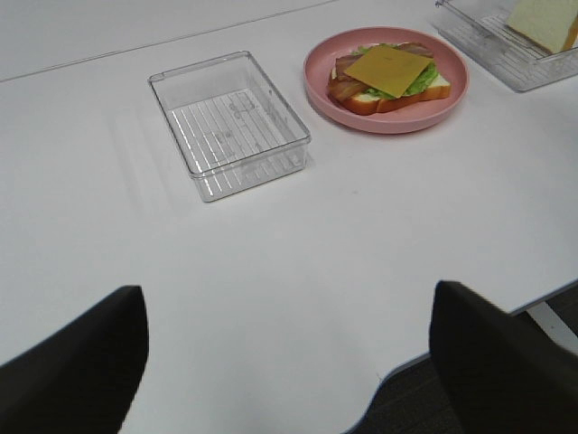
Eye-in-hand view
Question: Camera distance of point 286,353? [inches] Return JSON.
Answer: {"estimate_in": 14.4}

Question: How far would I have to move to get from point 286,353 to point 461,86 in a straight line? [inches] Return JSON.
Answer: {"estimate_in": 15.4}

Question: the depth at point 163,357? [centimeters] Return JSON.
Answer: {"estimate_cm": 36.7}

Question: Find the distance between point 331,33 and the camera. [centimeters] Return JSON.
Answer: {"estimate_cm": 69.7}

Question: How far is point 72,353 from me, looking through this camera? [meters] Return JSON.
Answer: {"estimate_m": 0.083}

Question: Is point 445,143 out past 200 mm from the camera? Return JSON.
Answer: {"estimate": true}

